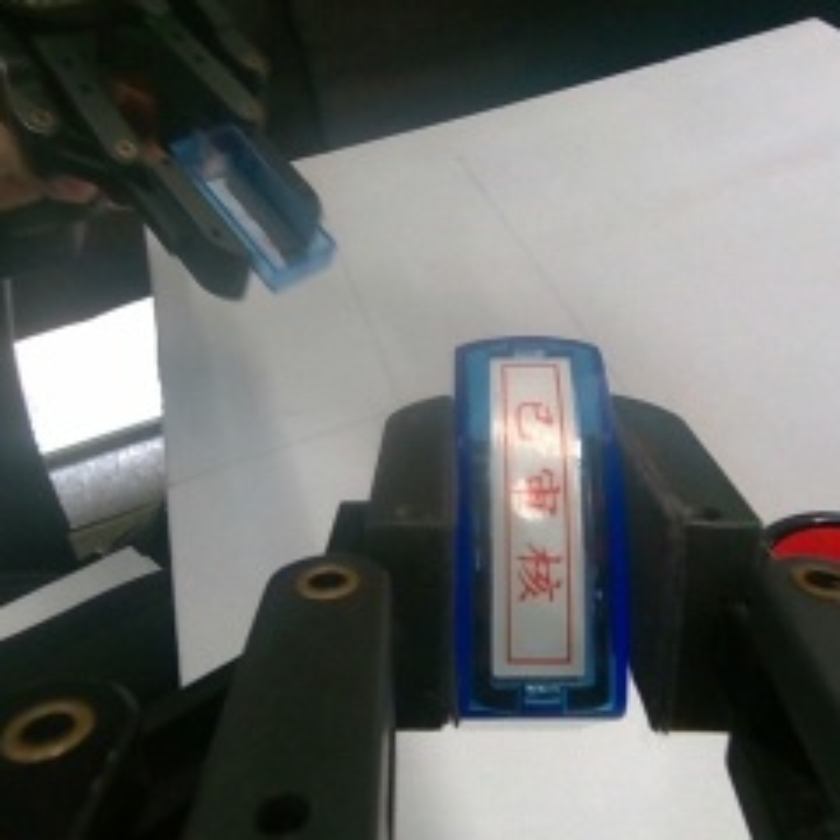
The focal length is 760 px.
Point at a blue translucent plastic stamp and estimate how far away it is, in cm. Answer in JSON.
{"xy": [540, 519], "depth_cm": 8.9}
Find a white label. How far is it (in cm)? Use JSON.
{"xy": [540, 582], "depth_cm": 8.7}
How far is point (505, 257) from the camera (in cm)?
40.6
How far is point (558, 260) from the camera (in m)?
0.398
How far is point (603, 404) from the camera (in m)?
0.096
